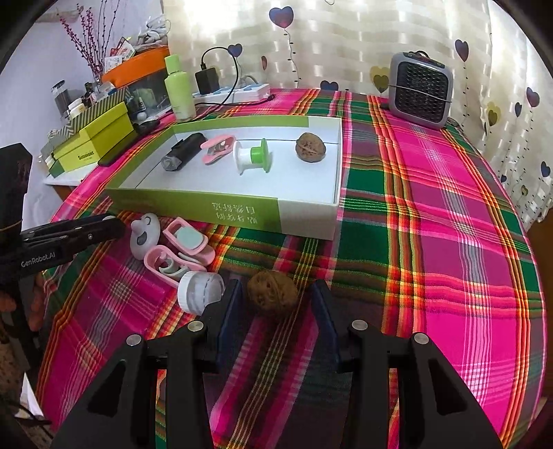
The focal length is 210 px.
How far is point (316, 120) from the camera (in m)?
0.217
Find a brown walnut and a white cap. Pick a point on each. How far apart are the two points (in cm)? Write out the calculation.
Brown walnut: at (273, 294), depth ~ 10.6 cm
White cap: at (200, 292), depth ~ 10.8 cm
Difference in the image plane ~ 4.0 cm
Depth difference = 10.8 - 10.6 = 0.2 cm
Straight-line distance = sqrt(difference in the image plane**2 + depth difference**2) = sqrt(4.0**2 + 0.2**2) = 4.0 cm
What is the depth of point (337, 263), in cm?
13.7
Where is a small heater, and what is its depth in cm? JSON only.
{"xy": [420, 89], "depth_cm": 23.3}
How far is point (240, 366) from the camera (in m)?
0.102
